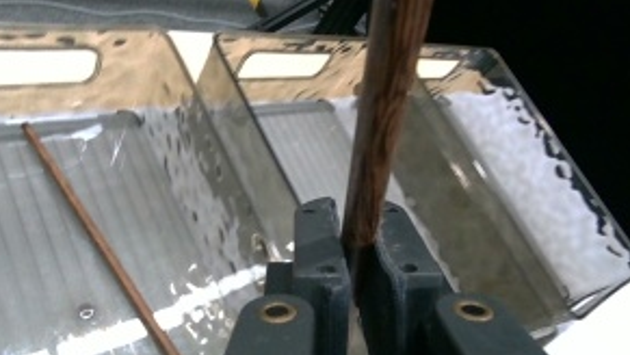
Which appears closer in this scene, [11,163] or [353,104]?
[11,163]

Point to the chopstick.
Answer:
(390, 96)

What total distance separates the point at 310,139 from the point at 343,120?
52mm

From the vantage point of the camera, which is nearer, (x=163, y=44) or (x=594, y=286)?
(x=163, y=44)

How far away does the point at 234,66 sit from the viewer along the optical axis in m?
0.338

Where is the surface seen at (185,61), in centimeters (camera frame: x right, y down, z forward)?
(-8.1, -7.2, 29.6)

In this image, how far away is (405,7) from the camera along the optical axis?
63mm

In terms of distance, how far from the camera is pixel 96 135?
0.305 meters

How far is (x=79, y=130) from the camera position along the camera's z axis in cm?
30.0

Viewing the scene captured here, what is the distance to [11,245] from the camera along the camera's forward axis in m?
0.243

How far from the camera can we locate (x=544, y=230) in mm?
484

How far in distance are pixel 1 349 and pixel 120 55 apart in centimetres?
17.1

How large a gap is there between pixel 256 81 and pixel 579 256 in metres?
0.352

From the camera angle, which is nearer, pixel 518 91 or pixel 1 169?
pixel 1 169

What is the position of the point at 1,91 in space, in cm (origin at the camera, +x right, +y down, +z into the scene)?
(-17.7, -4.8, 26.3)

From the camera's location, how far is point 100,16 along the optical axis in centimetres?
129.9

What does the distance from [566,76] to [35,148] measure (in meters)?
1.066

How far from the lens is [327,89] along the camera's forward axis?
0.431 meters
